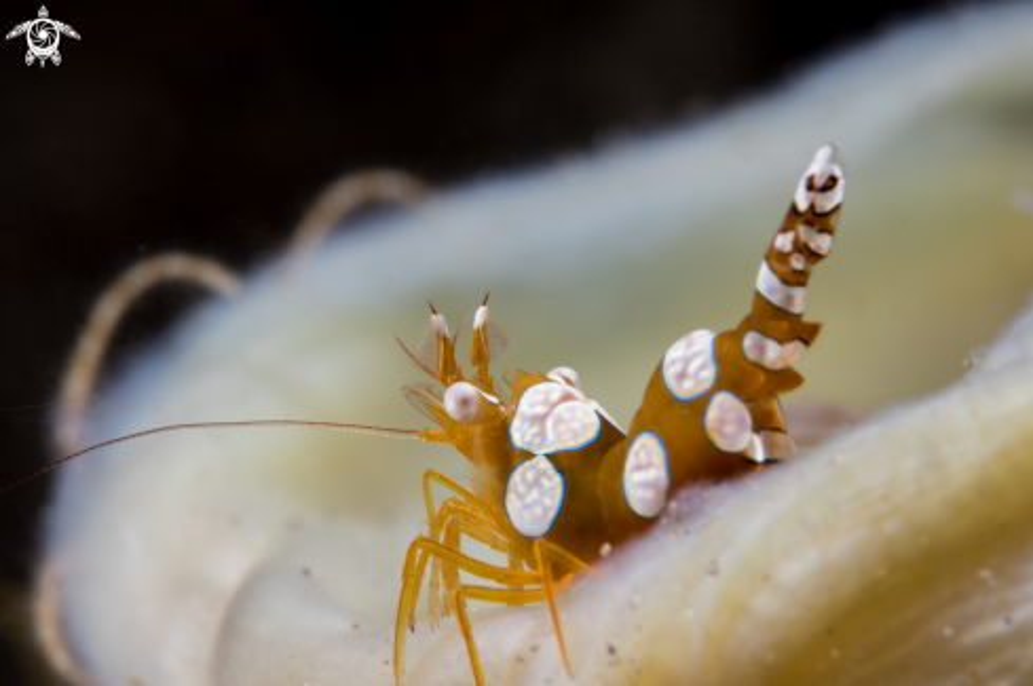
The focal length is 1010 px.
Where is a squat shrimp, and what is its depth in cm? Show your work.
Location: (586, 450)
Opposite edges: (396, 627), (843, 193)
Size in pixels = √((843 - 396)² + (627 - 193)²) = 623 px
True size ≈ 1.5 cm
Distance from the camera = focal length × true size / size in pixels = 1010 × 1.5 / 623 = 2.4 cm
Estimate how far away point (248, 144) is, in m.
0.035
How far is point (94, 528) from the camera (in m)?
0.034
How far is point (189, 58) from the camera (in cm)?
3.4
